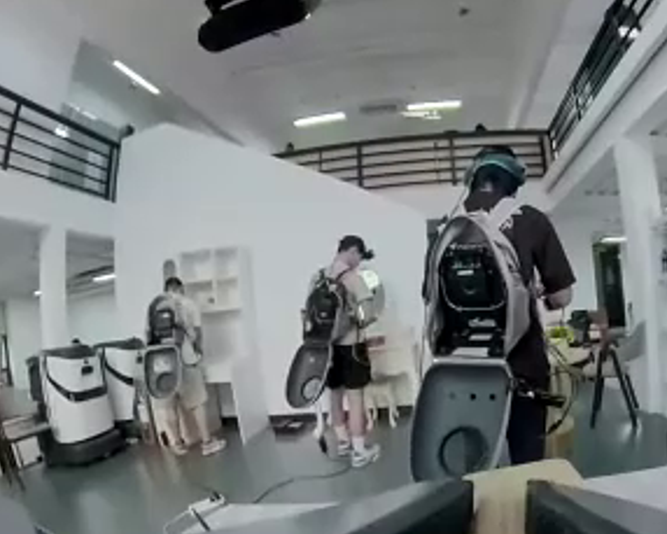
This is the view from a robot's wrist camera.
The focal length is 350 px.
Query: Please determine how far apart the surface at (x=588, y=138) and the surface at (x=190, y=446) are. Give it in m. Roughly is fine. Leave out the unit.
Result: 5.0
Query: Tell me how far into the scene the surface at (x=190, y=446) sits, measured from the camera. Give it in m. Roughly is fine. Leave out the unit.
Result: 3.5
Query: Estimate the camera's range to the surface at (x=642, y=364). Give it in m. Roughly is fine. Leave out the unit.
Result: 1.9
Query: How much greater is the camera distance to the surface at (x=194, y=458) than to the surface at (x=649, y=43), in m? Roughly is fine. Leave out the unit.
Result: 1.7
